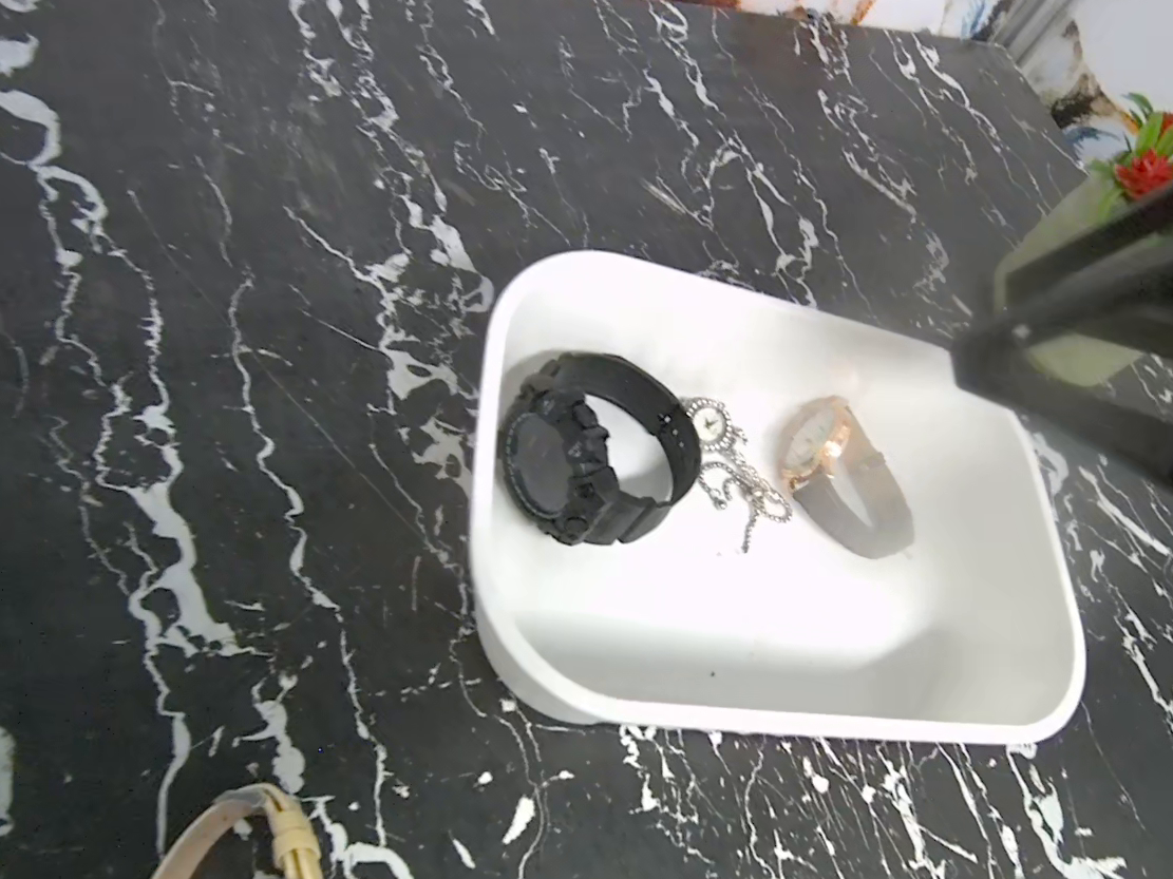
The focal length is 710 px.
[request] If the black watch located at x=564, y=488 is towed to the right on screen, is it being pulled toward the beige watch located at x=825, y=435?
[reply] yes
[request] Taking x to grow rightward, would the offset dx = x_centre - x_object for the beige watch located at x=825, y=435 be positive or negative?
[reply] negative
